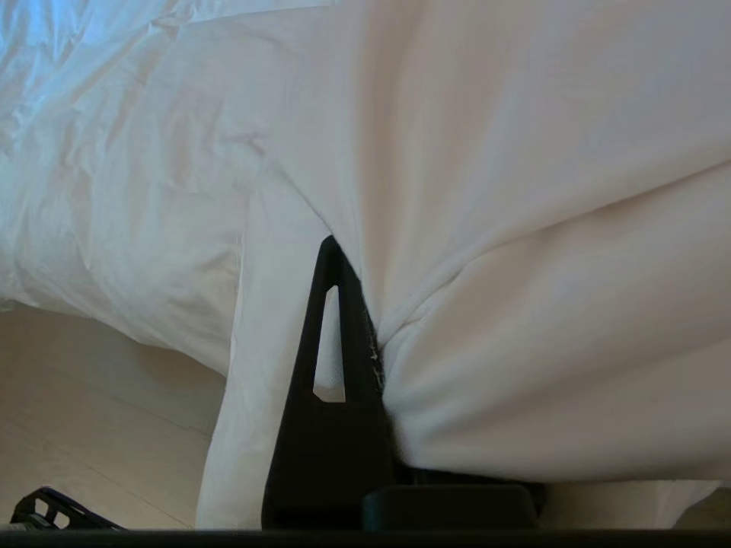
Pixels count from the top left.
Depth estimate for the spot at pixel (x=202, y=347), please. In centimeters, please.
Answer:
58.9 cm
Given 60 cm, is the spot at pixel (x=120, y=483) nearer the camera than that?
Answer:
no
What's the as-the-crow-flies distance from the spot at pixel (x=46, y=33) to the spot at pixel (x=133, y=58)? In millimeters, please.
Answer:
347 mm
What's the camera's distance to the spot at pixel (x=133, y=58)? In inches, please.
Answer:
27.0 in
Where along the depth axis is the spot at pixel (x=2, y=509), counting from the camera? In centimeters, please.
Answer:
134.7 cm
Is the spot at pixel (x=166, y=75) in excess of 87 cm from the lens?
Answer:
no
